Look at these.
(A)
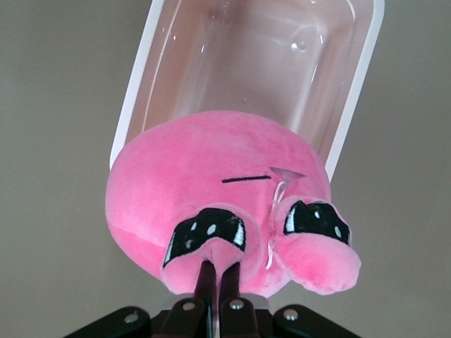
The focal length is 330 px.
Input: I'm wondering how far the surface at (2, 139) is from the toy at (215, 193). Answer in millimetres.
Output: About 460 mm
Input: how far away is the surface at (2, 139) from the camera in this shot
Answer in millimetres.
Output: About 508 mm
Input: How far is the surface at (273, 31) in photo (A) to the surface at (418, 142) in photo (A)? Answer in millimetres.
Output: About 273 mm
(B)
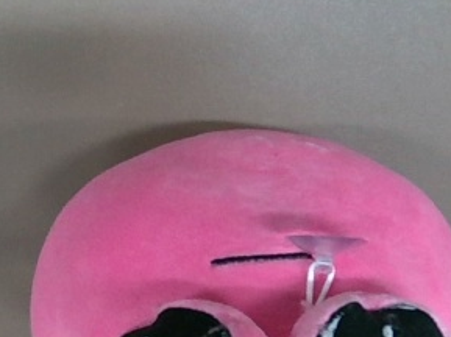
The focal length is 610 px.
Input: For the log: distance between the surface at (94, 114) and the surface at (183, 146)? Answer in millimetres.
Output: About 80 mm
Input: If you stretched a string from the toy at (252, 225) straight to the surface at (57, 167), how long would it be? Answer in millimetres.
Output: About 148 mm
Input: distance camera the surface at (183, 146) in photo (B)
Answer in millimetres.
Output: About 242 mm
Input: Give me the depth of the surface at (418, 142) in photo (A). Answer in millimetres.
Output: About 473 mm
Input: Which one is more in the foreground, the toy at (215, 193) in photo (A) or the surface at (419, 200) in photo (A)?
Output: The toy at (215, 193) in photo (A)
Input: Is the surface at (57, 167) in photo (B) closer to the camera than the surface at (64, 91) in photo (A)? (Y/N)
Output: Y
